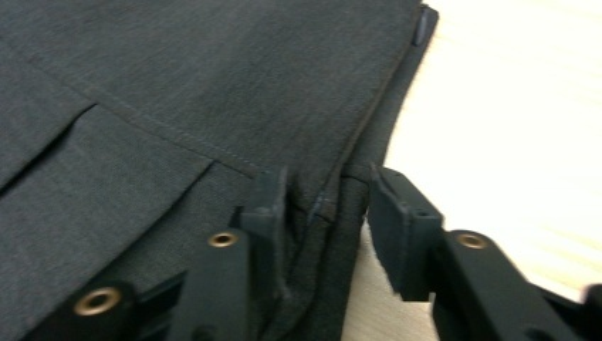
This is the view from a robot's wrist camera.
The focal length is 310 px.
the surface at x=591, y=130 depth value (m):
0.14
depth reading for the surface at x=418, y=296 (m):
0.08
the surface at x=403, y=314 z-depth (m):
0.11
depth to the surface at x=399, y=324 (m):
0.11
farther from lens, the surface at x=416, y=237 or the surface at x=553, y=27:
surface at x=553, y=27
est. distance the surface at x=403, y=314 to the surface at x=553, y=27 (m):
0.18
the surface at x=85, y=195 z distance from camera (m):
0.12
